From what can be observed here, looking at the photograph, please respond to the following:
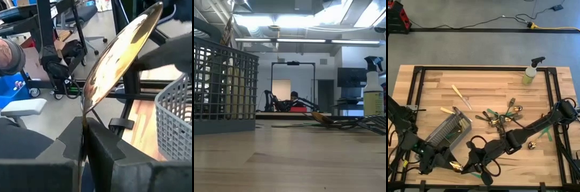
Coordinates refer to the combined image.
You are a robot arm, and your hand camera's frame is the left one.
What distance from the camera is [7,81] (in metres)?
2.176

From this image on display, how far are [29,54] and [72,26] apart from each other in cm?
88.2

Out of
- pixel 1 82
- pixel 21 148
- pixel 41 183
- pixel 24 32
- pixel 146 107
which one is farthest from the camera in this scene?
pixel 1 82

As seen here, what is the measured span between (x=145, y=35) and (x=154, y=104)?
42.9cm

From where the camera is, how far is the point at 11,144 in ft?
1.888

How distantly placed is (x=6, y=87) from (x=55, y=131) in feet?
3.718

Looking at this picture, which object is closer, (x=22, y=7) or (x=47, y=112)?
(x=22, y=7)

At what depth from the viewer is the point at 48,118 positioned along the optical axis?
167.7cm

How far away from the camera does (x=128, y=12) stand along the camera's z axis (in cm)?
36.2

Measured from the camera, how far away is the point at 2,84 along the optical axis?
2.131m

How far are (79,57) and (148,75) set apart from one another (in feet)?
5.124

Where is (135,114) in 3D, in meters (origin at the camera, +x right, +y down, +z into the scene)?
(0.101, 0.048, 0.477)

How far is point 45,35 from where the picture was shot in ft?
1.801

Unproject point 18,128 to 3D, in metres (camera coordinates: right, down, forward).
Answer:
(-0.313, 0.133, 0.663)

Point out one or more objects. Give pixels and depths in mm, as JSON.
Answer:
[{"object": "gold-coloured spoon", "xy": [120, 58], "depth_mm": 87}]

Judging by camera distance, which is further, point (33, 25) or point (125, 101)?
point (33, 25)

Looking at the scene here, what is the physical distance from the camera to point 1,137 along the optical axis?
0.584 m

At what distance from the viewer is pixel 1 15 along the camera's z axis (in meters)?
1.261
